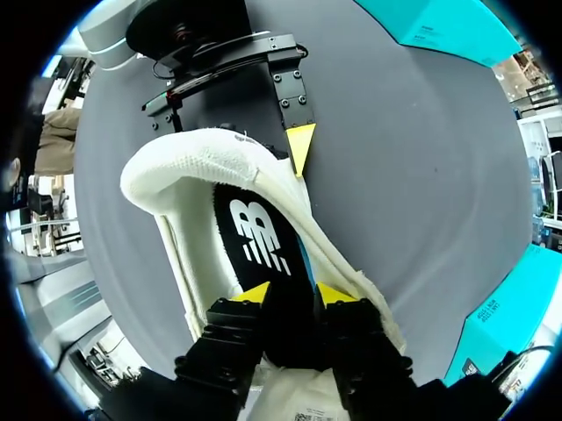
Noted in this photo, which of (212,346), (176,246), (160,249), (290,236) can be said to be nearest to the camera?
(212,346)

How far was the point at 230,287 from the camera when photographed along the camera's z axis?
0.397 ft

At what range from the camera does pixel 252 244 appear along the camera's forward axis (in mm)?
120

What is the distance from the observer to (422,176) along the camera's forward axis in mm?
148

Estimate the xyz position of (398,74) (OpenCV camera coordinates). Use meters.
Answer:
(0.115, -0.158, 0.135)

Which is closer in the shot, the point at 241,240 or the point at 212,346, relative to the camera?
the point at 212,346

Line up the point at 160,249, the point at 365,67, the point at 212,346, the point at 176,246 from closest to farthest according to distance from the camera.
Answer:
1. the point at 212,346
2. the point at 176,246
3. the point at 365,67
4. the point at 160,249

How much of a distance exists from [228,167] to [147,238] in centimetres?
18.9

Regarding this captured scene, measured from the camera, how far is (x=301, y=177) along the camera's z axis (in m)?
0.145

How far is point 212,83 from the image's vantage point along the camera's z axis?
0.111 metres

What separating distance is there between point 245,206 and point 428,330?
0.277 m

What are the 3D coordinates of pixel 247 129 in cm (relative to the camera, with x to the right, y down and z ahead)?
(-4.3, -7.9, 15.1)

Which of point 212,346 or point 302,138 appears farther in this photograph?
point 302,138

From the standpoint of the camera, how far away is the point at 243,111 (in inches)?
5.85

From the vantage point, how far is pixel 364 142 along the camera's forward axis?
0.485 feet

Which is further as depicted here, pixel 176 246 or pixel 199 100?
pixel 199 100

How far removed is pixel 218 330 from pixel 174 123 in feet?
0.463

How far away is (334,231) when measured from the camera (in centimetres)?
15.8

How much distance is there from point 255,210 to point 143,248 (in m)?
0.179

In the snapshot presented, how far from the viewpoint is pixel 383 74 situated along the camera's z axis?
13.7cm

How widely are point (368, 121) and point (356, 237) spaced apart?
0.108 m

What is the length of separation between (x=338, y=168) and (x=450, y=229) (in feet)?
0.487

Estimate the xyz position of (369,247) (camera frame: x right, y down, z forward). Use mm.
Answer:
(68, 29, 159)
